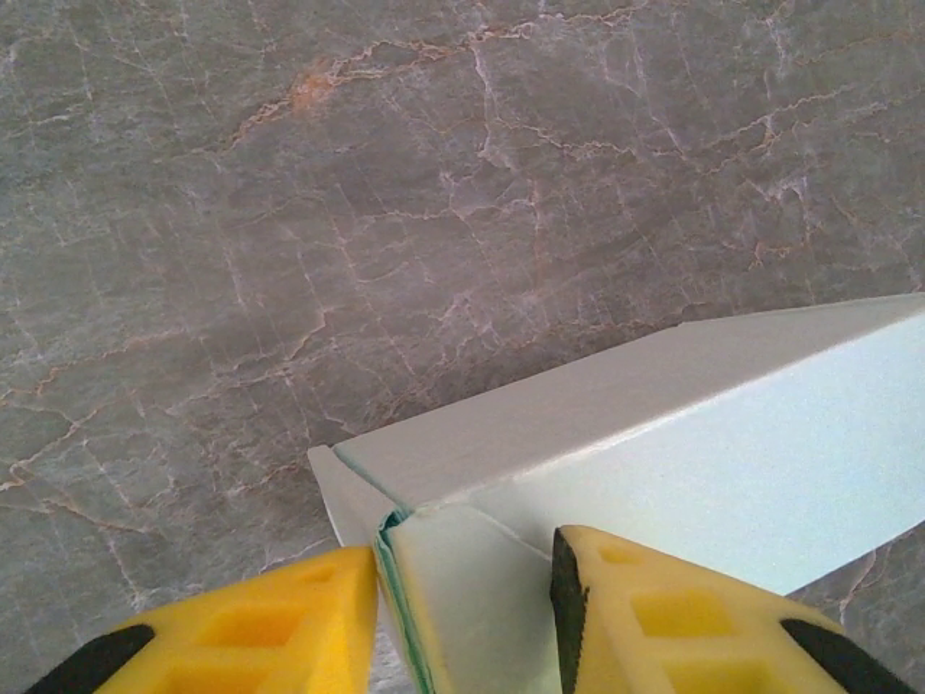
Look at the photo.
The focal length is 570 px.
Q: How far left or right of the fingertips is the paper box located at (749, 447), in centimeters?
A: Right by 5.5cm.
Q: Going 4.6cm along the direction the fingers point: short of the paper box still?
A: No.
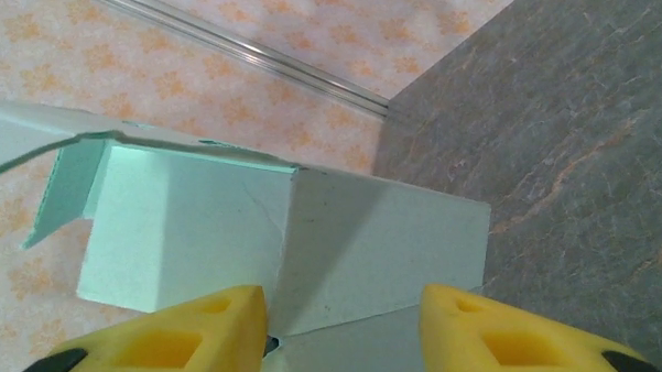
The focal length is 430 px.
Q: How far left or right of the fingertips is the paper box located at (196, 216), in centimeters?
A: Left by 3.4cm.
